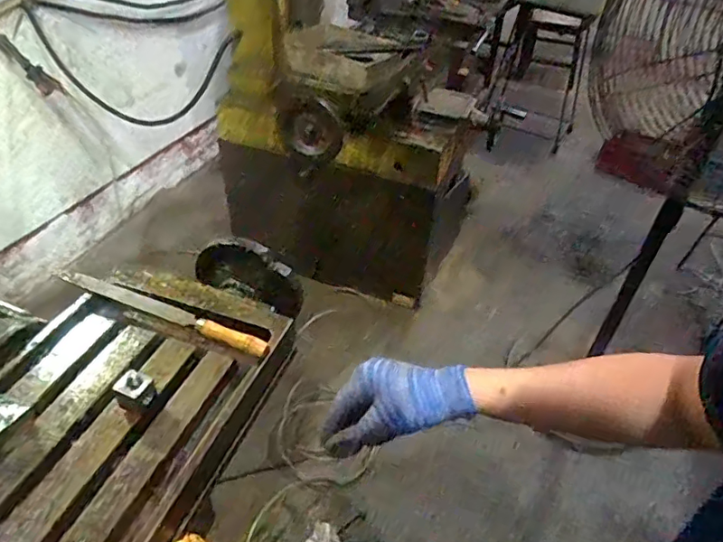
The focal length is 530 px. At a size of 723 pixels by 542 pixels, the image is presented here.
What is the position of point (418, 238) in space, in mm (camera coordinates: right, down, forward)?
(215, -119, 1965)

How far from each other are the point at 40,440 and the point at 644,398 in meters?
0.528

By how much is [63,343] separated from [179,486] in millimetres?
209

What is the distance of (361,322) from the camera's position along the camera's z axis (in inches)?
80.04

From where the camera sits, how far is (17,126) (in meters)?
1.667

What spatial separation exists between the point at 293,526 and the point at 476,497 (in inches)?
19.80

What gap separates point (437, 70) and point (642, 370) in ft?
4.329

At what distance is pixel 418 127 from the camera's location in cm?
154.9

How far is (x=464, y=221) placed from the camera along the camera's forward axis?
196.8 centimetres

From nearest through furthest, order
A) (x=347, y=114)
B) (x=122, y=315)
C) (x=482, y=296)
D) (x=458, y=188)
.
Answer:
(x=122, y=315) < (x=347, y=114) < (x=458, y=188) < (x=482, y=296)

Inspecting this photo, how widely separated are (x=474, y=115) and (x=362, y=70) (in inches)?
20.52

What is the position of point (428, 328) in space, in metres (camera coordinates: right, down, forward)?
(0.281, 0.237, 2.197)

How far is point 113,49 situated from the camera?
1.837 metres

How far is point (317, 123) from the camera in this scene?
118.2 centimetres

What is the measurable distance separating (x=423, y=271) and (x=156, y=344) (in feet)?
5.148

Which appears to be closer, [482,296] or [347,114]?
[347,114]

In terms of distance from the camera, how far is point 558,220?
2.012m

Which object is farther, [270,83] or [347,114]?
[270,83]

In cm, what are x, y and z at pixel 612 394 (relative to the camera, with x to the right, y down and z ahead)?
(21.1, 10.4, 43.9)

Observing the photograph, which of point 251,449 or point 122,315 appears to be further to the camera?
point 251,449

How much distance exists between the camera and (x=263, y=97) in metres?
1.608

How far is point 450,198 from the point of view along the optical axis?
1.890 meters

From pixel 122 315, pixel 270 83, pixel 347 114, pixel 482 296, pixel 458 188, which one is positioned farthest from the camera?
pixel 482 296
